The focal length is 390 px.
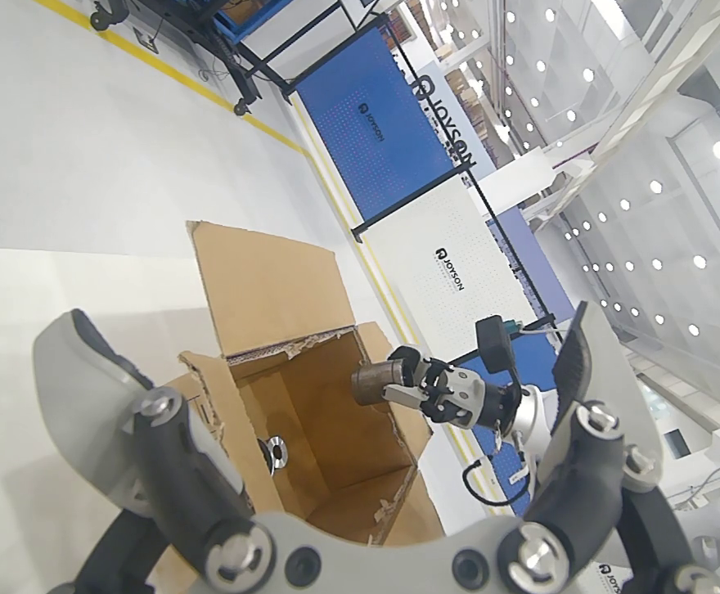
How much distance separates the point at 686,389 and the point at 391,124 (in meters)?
7.21

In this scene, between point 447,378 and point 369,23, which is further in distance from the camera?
point 369,23

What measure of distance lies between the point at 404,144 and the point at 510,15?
4.54 meters

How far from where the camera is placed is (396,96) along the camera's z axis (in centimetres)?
321.8

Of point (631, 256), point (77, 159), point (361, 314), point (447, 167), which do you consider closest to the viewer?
point (77, 159)

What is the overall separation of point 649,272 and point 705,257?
4.336 feet

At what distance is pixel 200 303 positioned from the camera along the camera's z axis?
0.58 metres

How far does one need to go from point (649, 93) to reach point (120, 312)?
597.7cm

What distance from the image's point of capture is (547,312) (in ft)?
9.99

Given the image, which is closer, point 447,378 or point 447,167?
point 447,378

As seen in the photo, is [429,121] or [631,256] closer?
[429,121]

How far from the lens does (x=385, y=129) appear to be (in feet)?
10.78

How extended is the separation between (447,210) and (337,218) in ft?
3.03

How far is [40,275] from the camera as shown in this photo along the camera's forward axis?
15.44 inches

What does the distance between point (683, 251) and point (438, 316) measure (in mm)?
5207

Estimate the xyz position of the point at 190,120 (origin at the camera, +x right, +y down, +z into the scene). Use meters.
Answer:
(-0.861, -0.894, 2.009)

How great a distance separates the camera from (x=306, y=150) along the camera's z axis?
3.41 metres

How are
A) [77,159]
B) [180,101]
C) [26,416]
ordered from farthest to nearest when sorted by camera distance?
[180,101] > [77,159] > [26,416]

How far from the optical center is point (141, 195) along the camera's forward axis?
146.5 cm

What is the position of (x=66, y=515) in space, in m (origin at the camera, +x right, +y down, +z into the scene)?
(-0.233, 0.173, 0.314)

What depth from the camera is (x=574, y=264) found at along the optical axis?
7.02m

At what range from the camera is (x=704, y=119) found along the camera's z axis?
14.201 ft

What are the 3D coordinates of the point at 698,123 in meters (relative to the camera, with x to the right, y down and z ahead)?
(4.280, -2.197, 4.443)
